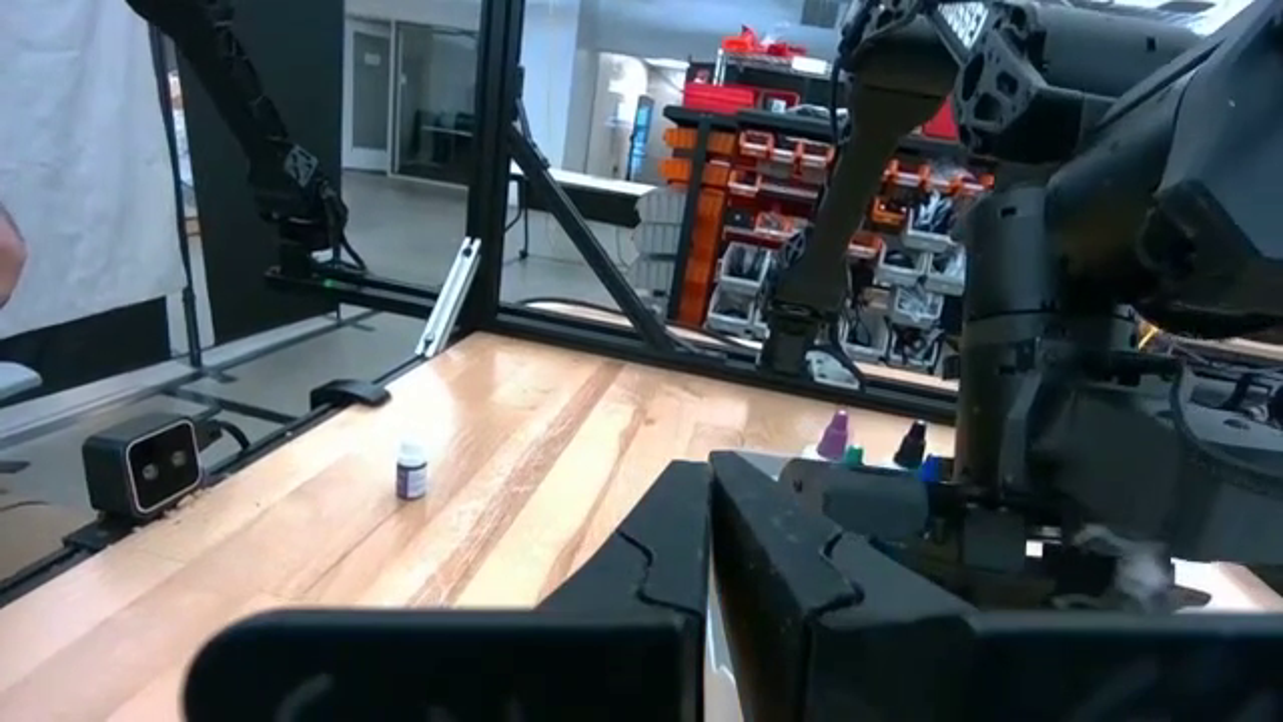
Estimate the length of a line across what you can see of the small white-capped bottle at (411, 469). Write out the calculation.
True size ≈ 3.7 cm
Opposite edges: (411, 442), (411, 498)
Size in pixels = 498 - 442 = 56 px
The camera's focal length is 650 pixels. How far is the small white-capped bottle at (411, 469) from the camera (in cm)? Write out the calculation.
Depth = focal length * true size / size in pixels = 650 * 3.7 / 56 = 42.9 cm
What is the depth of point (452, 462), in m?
0.477
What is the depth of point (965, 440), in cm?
24.1
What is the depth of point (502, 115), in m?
0.682
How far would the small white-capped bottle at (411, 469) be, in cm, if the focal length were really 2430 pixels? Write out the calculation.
Depth = focal length * true size / size in pixels = 2430 * 3.7 / 56 = 160.6 cm
